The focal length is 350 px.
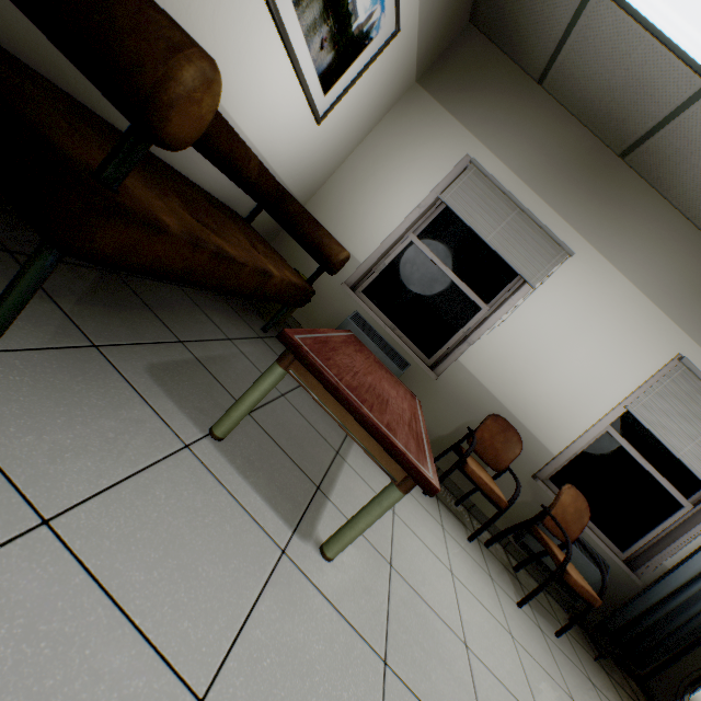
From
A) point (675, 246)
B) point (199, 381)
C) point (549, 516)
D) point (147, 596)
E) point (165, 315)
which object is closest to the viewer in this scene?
point (147, 596)

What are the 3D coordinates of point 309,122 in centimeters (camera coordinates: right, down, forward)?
(-32, -176, 270)

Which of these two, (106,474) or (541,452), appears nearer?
(106,474)

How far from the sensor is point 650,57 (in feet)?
7.80

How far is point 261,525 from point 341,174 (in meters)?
3.38

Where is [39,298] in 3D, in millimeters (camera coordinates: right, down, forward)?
(-1109, -186, 1252)

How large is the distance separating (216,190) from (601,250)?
339 centimetres

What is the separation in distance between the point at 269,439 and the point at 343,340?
2.44ft

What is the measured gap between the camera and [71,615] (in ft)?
2.21

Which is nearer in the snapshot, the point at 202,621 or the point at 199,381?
the point at 202,621

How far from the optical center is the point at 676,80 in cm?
236

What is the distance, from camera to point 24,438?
0.85m

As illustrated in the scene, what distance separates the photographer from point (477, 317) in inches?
140

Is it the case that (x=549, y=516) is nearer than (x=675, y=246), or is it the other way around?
(x=549, y=516)

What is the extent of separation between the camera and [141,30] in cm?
77

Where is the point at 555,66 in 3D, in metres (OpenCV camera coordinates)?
(1.74, -2.40, 2.96)

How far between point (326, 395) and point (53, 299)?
1.08 metres

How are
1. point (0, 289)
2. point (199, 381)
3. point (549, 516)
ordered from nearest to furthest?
point (0, 289) < point (199, 381) < point (549, 516)

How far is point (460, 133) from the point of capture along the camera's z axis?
3391 mm

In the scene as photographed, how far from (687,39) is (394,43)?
188cm

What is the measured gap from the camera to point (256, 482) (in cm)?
139

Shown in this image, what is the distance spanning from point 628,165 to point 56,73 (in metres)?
4.15

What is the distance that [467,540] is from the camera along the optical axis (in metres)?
2.83
